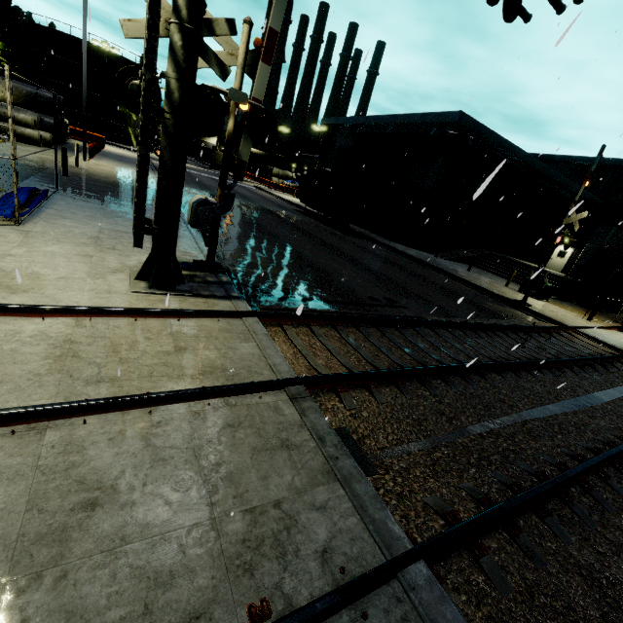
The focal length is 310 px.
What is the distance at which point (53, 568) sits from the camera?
2.00 m

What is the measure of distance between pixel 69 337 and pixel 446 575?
4.96 m

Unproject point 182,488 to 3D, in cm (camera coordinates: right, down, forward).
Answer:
(-112, 153, 269)

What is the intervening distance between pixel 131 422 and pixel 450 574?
329 cm

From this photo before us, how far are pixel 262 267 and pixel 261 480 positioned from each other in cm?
810

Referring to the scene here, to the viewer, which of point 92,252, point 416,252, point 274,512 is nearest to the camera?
point 274,512

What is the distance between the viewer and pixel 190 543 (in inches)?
91.8

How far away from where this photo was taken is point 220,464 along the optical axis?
9.84ft

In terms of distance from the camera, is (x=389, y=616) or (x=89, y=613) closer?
(x=89, y=613)

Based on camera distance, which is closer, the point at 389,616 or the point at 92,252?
the point at 389,616

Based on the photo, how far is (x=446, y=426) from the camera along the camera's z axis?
501 cm

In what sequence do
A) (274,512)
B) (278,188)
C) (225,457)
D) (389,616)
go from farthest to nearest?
1. (278,188)
2. (225,457)
3. (274,512)
4. (389,616)

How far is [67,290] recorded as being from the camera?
512cm

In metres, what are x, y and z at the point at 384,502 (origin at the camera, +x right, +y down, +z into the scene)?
(0.72, 1.90, 3.09)

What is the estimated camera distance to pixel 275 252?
1282cm

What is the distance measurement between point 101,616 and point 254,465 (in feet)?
4.72

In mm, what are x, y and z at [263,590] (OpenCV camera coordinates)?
(-340, 1965, 2195)

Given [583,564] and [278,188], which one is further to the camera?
[278,188]

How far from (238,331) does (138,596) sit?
3759 mm

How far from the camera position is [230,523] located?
8.34ft

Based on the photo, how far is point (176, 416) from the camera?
11.1 feet

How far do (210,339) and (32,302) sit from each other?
2.57 metres

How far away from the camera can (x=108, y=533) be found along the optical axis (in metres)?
2.25
